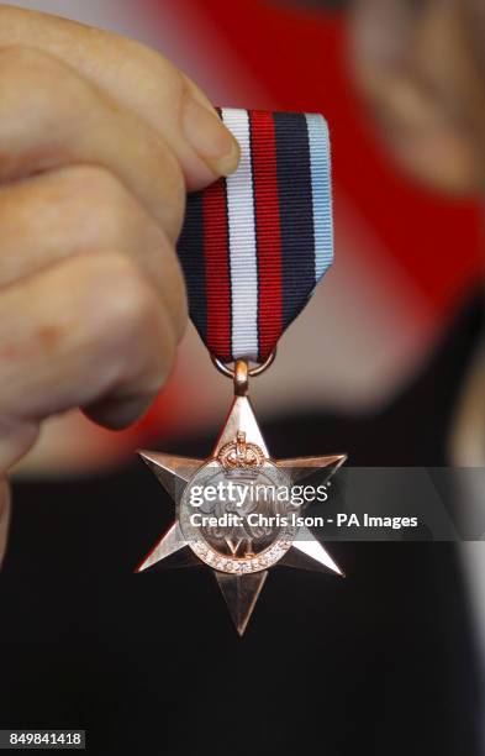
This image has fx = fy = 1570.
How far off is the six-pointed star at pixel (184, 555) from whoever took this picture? 29 centimeters
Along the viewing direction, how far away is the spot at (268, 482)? 29 centimeters
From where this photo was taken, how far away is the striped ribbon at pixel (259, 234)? 31 centimeters
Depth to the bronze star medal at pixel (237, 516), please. 29 centimeters
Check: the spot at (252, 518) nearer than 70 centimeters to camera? yes
